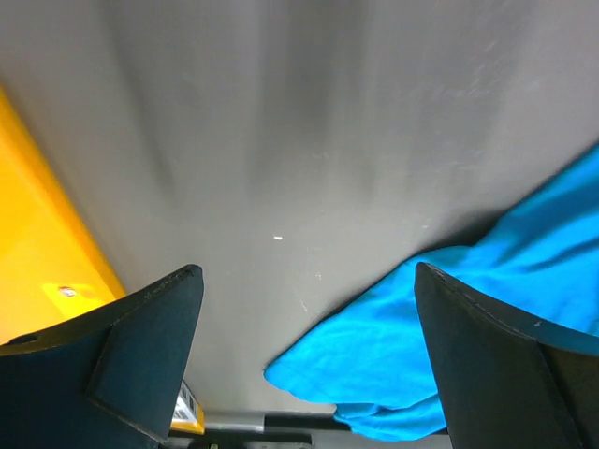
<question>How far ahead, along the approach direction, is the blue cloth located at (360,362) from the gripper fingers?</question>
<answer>1.2 cm</answer>
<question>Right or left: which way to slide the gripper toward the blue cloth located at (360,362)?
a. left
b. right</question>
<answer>b.</answer>
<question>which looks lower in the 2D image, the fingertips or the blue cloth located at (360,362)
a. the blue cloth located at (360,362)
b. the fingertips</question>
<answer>a.</answer>
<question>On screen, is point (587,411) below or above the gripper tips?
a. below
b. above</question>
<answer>a.</answer>
